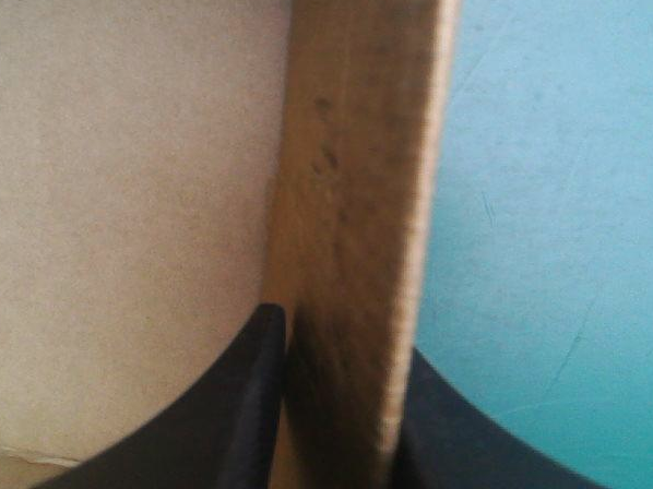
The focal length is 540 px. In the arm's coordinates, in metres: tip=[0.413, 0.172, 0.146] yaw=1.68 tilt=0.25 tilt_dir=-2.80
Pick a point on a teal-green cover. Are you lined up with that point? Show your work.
Teal-green cover: at (545, 183)
Going straight down, the gripper lands at: (328, 273)
Offset right in the image ≈ 0.072 m
Offset up in the image ≈ 0.033 m
Image right, in the arm's axes = (cos(yaw), sin(yaw)) = (cos(1.68), sin(1.68)) = (-0.109, 0.994)
Image up, in the arm's axes = (-sin(yaw), cos(yaw)) = (-0.994, -0.109)
Move = offset right × image right + offset up × image up = 0.072 × (-0.109, 0.994) + 0.033 × (-0.994, -0.109) = (-0.041, 0.068) m
Target = tip + move = (0.413, 0.172) + (-0.041, 0.068) = (0.372, 0.240) m
Length of the move = √((-0.041)² + 0.068²) = 0.079 m
Lined up (within 0.02 m)? 0.079 ≥ 0.02, so no
